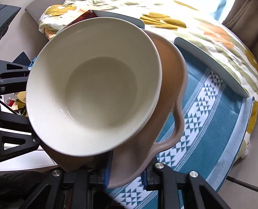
1. Need the farther of the blue tablecloth at (218, 124) and the surface at (60, 36) from the camera. Tell me briefly.
The blue tablecloth at (218, 124) is further.
2. is the camera less than 260 millimetres away from the surface at (95, 72)
(Y/N)
Y
3. What's the 3D distance the surface at (52, 72) to the blue tablecloth at (218, 124)? Tell me briefly.
My estimate is 319 millimetres.
4. Is it the case that the surface at (52, 72) is closer to the camera than the surface at (151, 168)? (Y/N)
N
